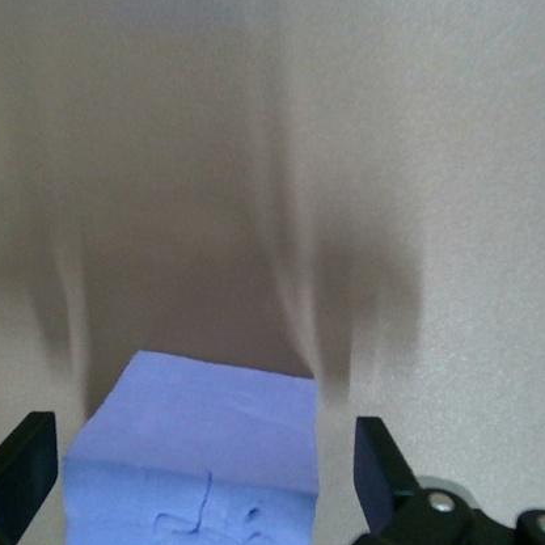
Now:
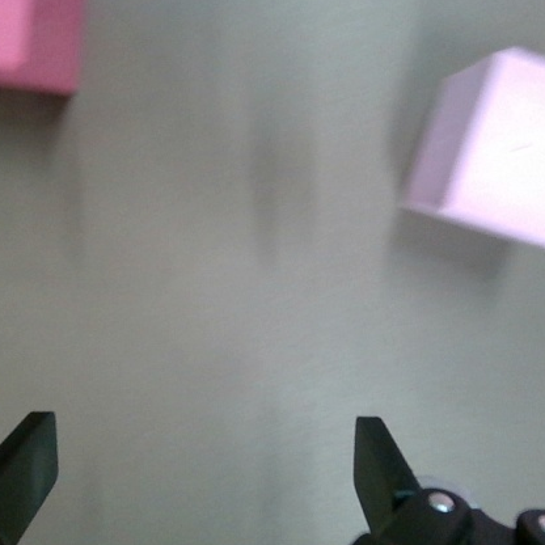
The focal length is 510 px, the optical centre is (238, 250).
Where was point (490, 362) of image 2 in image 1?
out of view
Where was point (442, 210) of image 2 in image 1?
out of view
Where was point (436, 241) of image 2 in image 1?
out of view
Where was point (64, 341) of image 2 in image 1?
[512, 69]
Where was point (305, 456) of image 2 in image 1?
out of view
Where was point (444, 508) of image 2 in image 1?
on the gripper
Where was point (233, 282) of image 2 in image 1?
out of view
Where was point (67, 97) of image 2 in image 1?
out of view
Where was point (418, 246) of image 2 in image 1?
out of view
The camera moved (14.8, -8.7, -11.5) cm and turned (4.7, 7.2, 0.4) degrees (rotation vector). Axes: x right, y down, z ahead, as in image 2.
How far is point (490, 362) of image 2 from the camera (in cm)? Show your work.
In image 1: out of view, so can't triangulate
Depth by eye ~ 26.2 cm
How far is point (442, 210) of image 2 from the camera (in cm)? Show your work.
In image 1: out of view, so can't triangulate
Depth by eye ~ 20.0 cm
